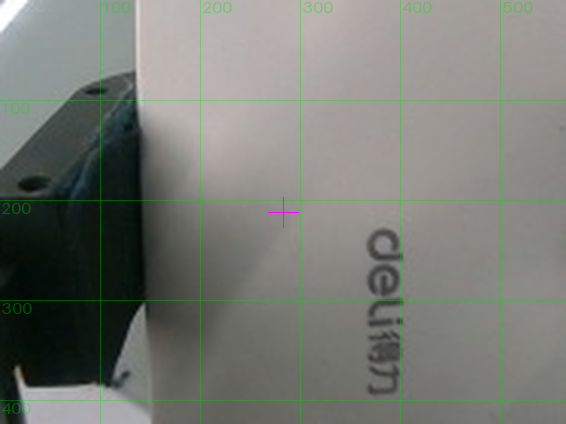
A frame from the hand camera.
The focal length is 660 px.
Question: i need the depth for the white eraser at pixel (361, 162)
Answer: 9.5 cm.

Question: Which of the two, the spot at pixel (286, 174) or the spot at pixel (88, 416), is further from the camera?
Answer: The spot at pixel (88, 416).

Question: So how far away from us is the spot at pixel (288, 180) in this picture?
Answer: 9.5 cm.

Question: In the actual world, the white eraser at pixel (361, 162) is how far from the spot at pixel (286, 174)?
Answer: 1.1 cm.

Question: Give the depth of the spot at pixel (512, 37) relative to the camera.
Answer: 9.3 cm.

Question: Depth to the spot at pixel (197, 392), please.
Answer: 10.0 cm.

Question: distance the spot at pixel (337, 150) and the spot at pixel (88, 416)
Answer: 27.1 cm.

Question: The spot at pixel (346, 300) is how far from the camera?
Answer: 9.7 cm.

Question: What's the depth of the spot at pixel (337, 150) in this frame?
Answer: 9.4 cm.

